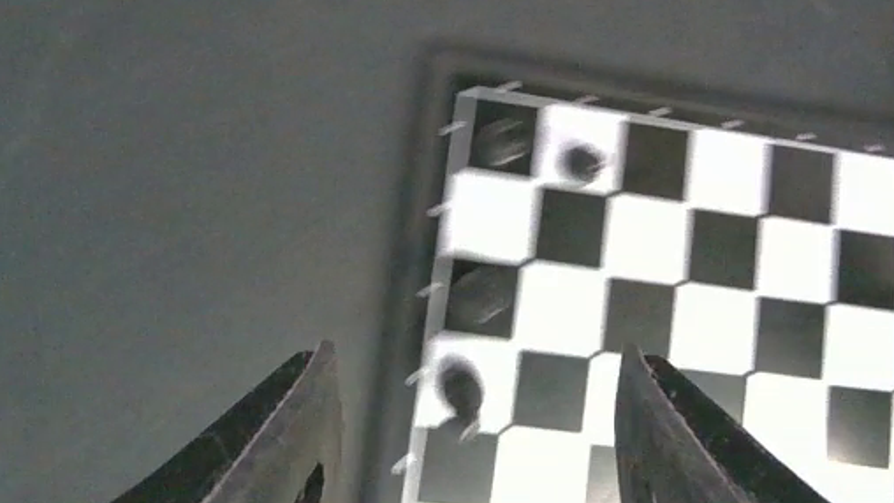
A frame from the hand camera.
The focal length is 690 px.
Query: How deep is the board at x=831, y=277 relative to the fingertips, in the gripper's pointing direction?
Result: 16.0 cm
Query: Work out how far left or right the board at x=831, y=277 is from the claw.
Result: 14.2 cm to the right
